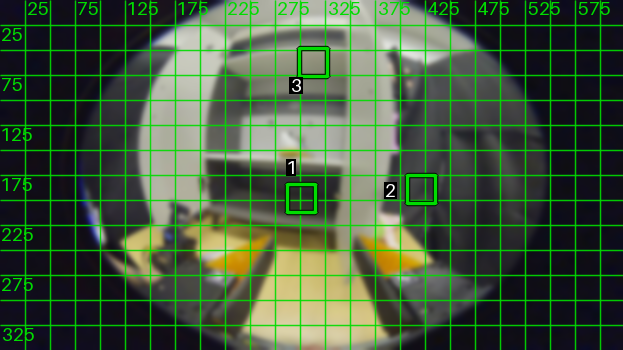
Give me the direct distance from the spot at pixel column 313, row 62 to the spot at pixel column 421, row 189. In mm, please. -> 1057
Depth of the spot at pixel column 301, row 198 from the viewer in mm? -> 628
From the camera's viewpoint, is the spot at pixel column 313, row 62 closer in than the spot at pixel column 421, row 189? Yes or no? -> yes
